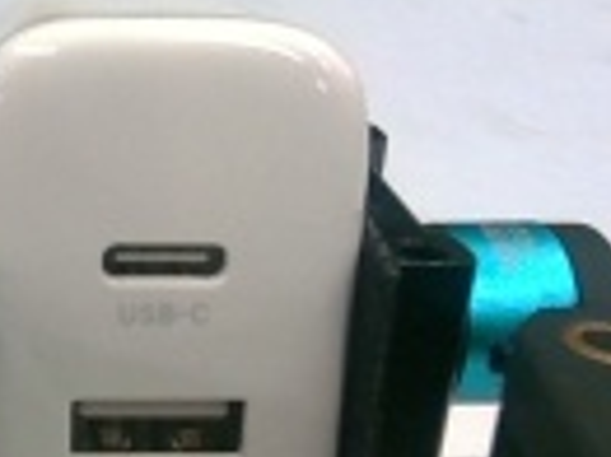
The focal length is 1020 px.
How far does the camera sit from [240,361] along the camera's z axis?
77 mm

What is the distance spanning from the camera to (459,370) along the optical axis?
83mm

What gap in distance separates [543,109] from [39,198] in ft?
0.97

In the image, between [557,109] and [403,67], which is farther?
[403,67]

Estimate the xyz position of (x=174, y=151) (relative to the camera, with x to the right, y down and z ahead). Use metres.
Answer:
(-0.009, -0.005, 0.070)

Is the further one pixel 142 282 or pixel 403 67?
pixel 403 67

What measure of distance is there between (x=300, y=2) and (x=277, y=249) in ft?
1.16

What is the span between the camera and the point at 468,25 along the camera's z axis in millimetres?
394

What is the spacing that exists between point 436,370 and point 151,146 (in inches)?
1.10

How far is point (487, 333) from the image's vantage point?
83mm

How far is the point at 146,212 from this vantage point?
0.07m

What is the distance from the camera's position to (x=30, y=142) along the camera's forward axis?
0.217 ft

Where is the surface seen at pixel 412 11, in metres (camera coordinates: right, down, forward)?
(0.037, -0.082, 0.405)

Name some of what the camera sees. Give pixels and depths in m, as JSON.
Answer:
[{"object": "charger", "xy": [165, 319], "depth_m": 0.074}]

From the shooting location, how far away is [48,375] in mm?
74

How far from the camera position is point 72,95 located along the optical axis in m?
0.07
